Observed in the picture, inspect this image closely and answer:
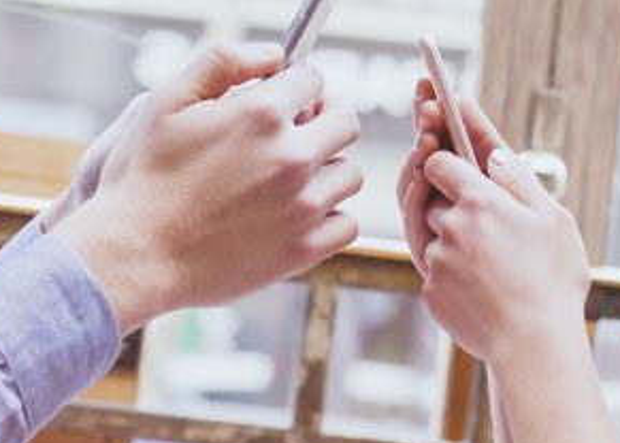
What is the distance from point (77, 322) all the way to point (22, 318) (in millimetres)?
30

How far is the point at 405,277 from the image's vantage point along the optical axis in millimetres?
2768

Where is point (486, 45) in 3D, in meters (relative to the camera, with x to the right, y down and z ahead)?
(0.28, -0.28, 2.92)

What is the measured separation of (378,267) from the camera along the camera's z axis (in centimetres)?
276

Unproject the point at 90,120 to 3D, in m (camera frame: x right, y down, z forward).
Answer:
(-0.35, -0.16, 2.99)

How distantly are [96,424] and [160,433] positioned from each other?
0.30 ft

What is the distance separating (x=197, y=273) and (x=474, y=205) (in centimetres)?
27

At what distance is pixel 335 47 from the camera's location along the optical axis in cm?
324

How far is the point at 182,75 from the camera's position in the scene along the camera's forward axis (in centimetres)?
107

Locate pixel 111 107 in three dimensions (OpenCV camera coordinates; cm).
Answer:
(-32, -19, 304)

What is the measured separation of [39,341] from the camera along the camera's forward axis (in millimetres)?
965

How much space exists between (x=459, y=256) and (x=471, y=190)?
47 millimetres

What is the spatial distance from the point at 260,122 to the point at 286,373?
7.64ft

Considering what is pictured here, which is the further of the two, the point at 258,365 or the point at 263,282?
the point at 258,365

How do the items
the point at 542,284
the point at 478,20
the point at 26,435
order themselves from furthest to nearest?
the point at 478,20
the point at 542,284
the point at 26,435

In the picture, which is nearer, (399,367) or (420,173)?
(420,173)

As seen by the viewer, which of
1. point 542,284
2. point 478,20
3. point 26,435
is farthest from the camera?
point 478,20

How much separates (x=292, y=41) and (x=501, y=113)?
1.79m

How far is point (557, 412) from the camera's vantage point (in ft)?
3.80

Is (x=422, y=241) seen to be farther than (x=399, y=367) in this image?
No

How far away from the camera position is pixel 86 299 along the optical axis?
98cm

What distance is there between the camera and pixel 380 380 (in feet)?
10.6

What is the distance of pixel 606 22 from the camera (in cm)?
290
